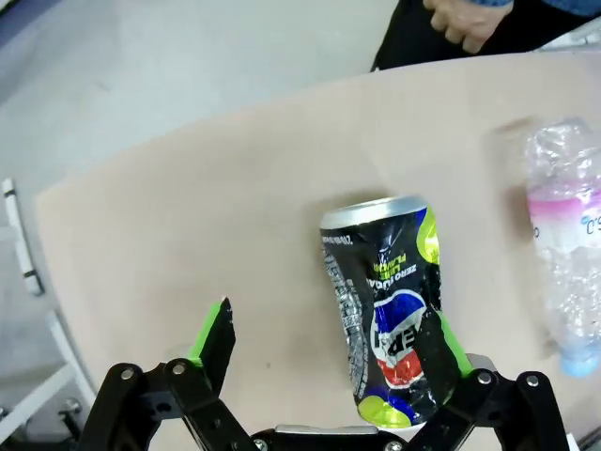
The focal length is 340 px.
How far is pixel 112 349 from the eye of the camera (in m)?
0.193

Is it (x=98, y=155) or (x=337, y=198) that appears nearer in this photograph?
(x=337, y=198)

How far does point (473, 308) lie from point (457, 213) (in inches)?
2.41

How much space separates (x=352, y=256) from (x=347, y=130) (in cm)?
7.4

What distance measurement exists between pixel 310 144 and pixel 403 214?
6.8 centimetres

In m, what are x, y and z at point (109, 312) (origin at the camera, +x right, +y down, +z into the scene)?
(-0.122, 0.052, 0.190)

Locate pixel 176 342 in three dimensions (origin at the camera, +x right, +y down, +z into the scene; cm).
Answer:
(-7.6, 6.8, 19.2)

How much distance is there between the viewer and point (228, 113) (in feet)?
0.579

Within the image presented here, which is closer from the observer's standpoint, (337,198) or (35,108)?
(337,198)

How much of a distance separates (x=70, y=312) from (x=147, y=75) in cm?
101.6

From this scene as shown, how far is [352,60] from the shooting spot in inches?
37.08

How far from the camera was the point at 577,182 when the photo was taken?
134 mm

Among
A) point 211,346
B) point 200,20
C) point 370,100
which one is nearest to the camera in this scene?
point 211,346

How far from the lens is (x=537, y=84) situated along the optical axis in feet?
0.569

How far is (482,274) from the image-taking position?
7.40 inches

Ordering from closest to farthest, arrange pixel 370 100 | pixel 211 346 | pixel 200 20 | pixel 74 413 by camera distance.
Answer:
pixel 211 346 → pixel 370 100 → pixel 200 20 → pixel 74 413

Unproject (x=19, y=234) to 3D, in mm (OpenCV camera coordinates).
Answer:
(-1118, 16, 1027)

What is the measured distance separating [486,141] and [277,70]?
90.2 cm

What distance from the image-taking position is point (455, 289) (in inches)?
7.43

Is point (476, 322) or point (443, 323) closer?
point (443, 323)

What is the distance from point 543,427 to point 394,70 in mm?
179

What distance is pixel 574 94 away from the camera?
175 mm

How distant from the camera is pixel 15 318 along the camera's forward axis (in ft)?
3.574
